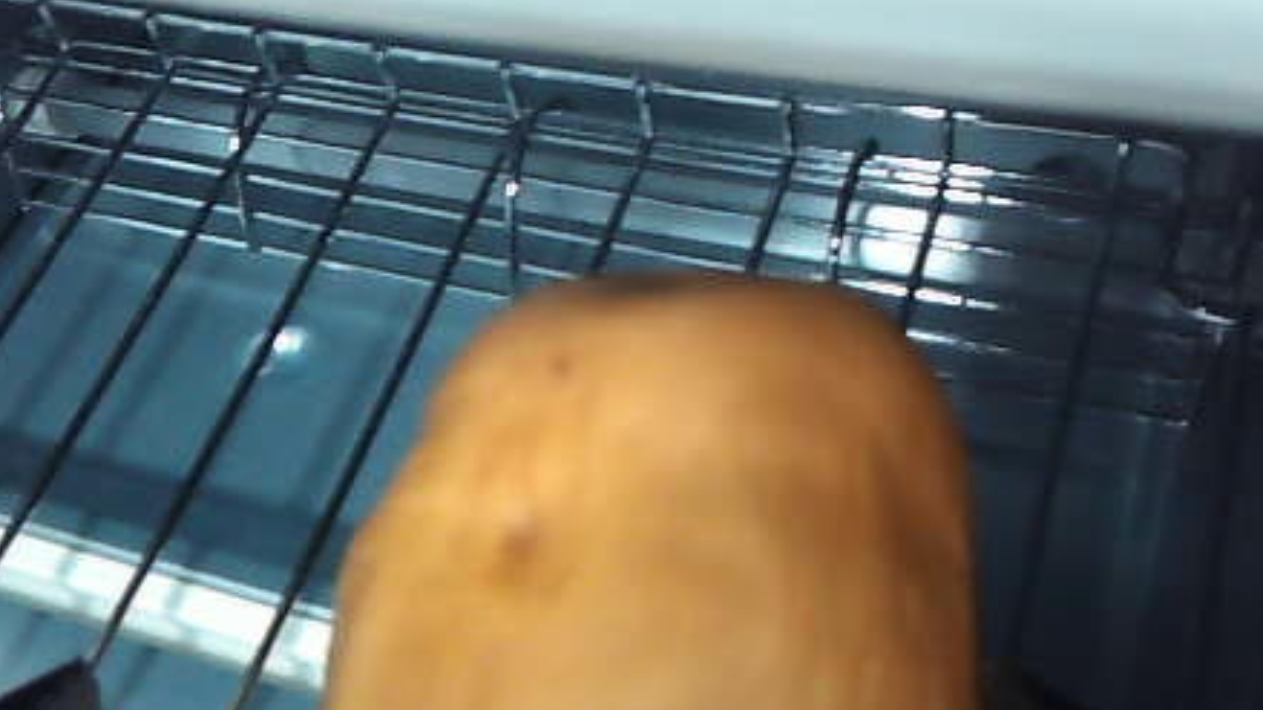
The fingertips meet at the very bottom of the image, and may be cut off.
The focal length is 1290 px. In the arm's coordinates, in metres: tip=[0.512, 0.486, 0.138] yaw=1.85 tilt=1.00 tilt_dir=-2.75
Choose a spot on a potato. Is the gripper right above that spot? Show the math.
Potato: at (654, 679)
Going straight down, the gripper lands at: (559, 694)
Error right in the picture ≈ 0.014 m
Error up in the picture ≈ -0.017 m
Picture right, in the arm's axes = (cos(yaw), sin(yaw)) = (cos(1.85), sin(1.85)) = (-0.276, 0.961)
Picture up, in the arm's axes = (-sin(yaw), cos(yaw)) = (-0.961, -0.276)
Move = error right × picture right + error up × picture up = 0.014 × (-0.276, 0.961) + (-0.017) × (-0.961, -0.276) = (0.012, 0.018) m
Goal = tip + move = (0.512, 0.486) + (0.012, 0.018) = (0.524, 0.504) m
Length of the move = √(0.012² + 0.018²) = 0.022 m
Lined up (within 0.02 m)? 0.022 ≥ 0.02, so no
